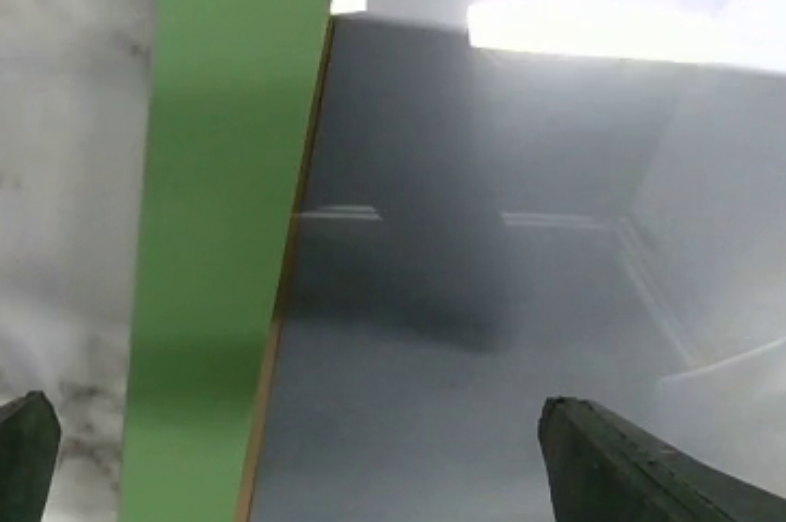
Does the green strip at (227, 218) lie closer than 4 inches to the tips of the claw? True or false?
true

